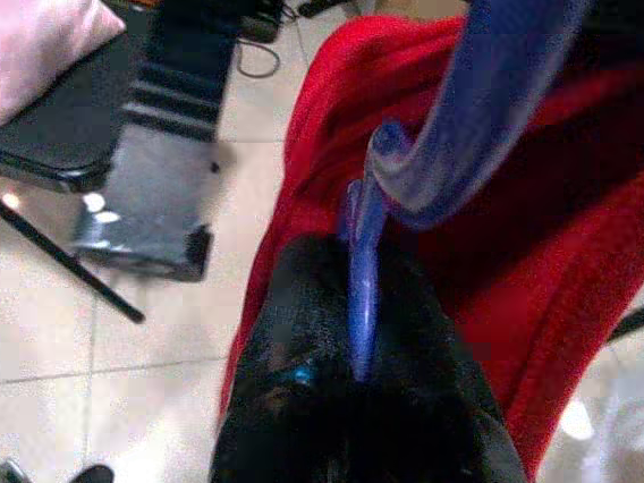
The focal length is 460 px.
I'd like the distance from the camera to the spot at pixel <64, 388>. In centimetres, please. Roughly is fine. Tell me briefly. The estimated depth of the spot at pixel <64, 388> from the camera is 77 cm.
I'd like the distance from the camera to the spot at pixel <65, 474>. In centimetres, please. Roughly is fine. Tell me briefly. The estimated depth of the spot at pixel <65, 474> from the camera is 71 cm.
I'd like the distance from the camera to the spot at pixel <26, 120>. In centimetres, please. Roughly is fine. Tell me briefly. The estimated depth of the spot at pixel <26, 120> from the camera is 60 cm.
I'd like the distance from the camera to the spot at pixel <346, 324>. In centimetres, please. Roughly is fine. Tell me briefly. The estimated depth of the spot at pixel <346, 324> from the camera is 6 cm.
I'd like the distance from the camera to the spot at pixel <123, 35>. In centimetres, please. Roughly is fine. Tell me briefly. The estimated depth of the spot at pixel <123, 35> from the camera is 72 cm.
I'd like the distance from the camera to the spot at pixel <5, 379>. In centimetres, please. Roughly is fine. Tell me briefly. The estimated depth of the spot at pixel <5, 379> from the camera is 76 cm.
